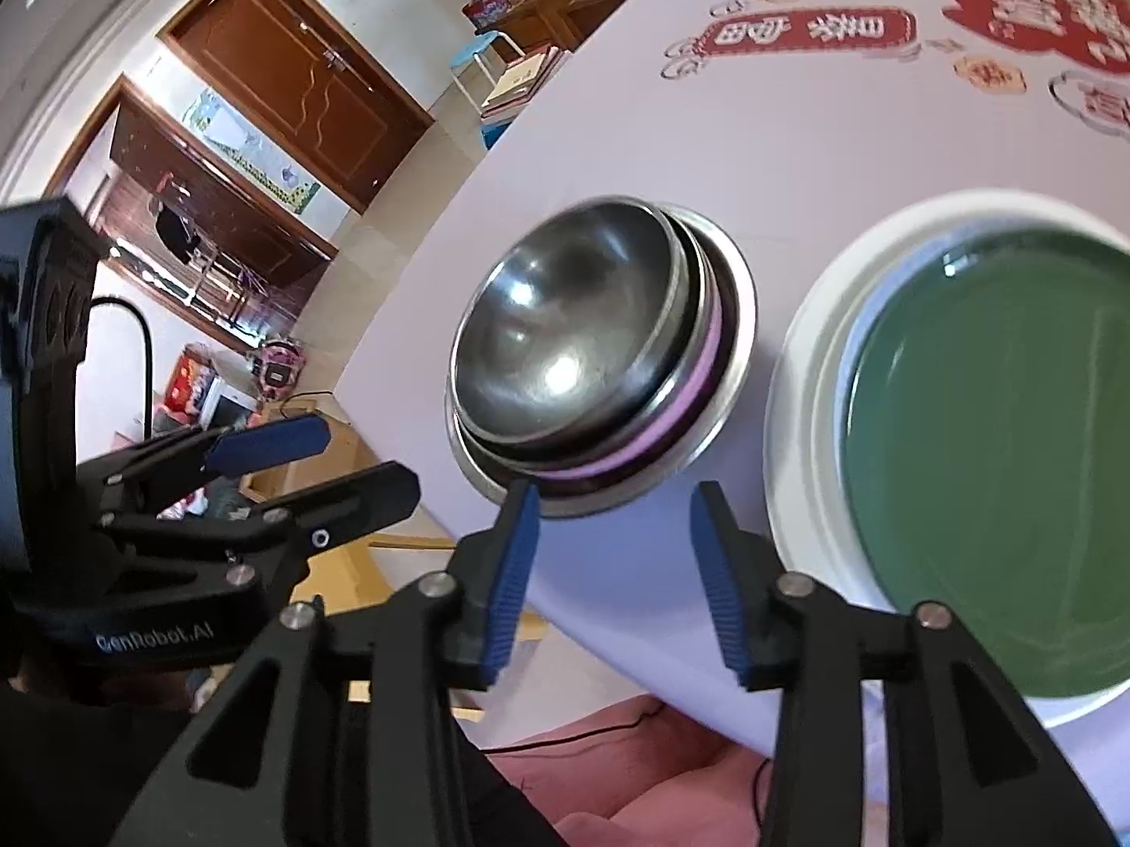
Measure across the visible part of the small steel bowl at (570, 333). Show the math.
Actual span ≈ 11.0 cm
Opposite edges: (478, 441), (669, 221)
Span in pixels = √((669 − 478)² + (441 − 221)²) = 291 px
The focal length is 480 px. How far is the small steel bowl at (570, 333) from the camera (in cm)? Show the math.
Distance = focal length × actual span / span in pixels = 480 × 11.0 / 291 = 18.1 cm
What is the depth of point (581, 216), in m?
0.201
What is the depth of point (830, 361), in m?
0.177
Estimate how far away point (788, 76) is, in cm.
30.0
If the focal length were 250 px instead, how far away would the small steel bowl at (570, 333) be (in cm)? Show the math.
Distance = focal length × actual span / span in pixels = 250 × 11.0 / 291 = 9.5 cm
